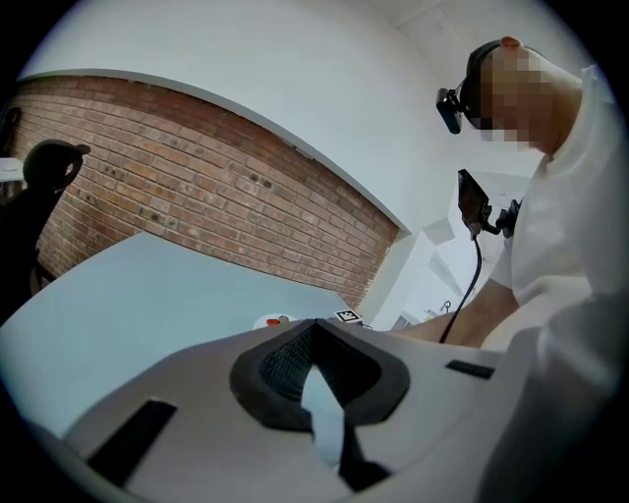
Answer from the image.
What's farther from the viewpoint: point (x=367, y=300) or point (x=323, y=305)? Point (x=367, y=300).
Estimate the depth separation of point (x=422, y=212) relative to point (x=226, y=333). Roughly 26.8in.
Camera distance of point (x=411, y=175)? Roughly 33.5in.
